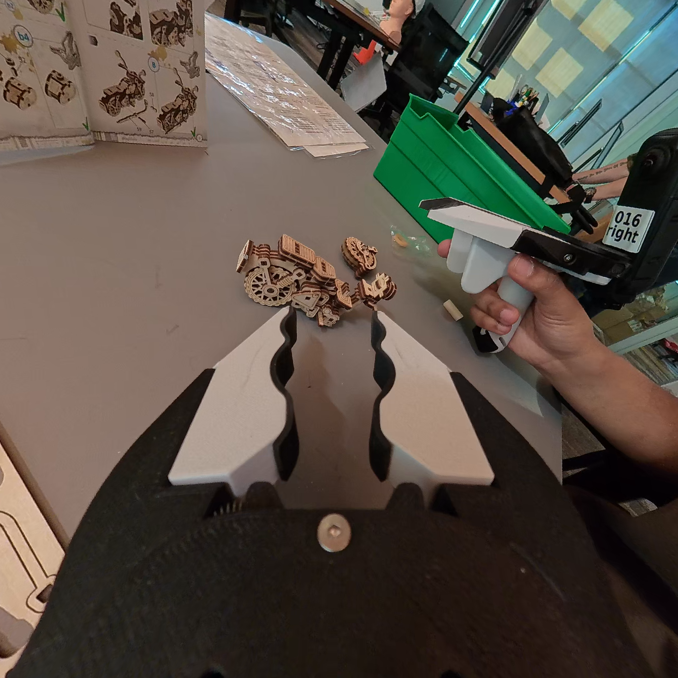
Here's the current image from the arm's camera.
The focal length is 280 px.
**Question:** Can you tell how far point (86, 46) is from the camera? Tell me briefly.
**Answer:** 6.7 inches or so.

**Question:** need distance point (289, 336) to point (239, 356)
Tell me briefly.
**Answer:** Estimated: 0.8 inches.

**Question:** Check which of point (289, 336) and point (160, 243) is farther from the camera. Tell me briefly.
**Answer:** Point (160, 243) is farther.

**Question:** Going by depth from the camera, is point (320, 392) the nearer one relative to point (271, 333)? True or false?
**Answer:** False.

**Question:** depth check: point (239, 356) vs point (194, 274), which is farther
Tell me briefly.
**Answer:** Point (194, 274) is the more distant one.

